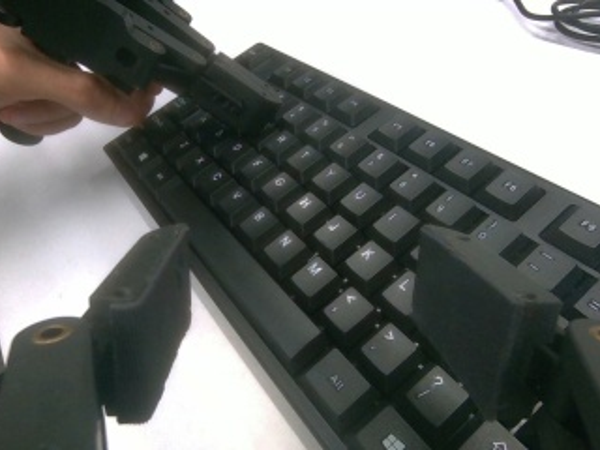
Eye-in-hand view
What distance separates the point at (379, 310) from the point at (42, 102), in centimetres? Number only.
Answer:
19.9
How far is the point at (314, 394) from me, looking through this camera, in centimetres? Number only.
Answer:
13.3
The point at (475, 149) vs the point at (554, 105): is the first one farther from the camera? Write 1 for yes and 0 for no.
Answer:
0
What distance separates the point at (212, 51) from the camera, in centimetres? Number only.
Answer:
20.4
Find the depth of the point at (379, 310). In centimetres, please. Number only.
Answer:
14.9
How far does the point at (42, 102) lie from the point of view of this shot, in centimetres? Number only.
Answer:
20.5
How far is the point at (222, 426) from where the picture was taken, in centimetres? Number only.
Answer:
14.9
